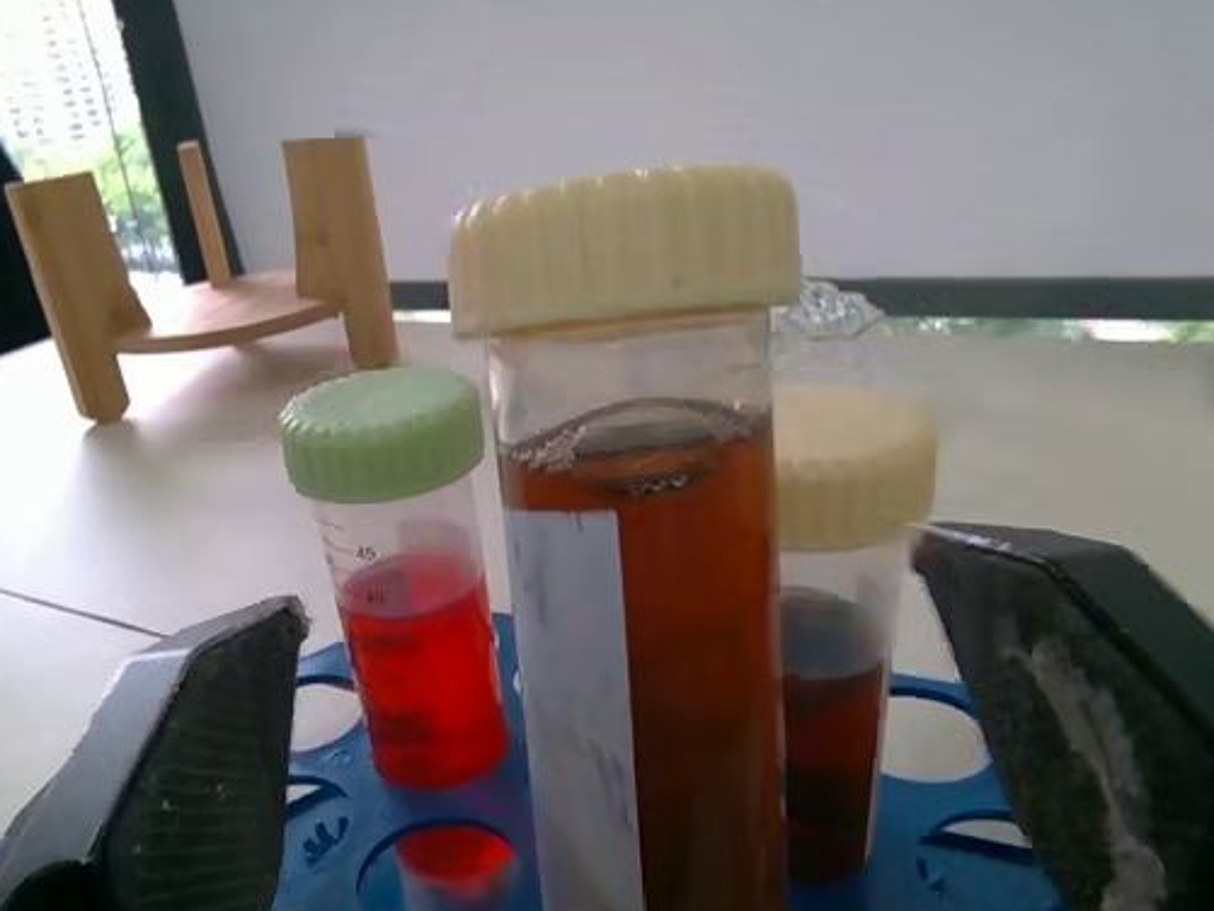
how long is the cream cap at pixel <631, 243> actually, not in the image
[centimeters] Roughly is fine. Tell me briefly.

Best guess, 3cm.

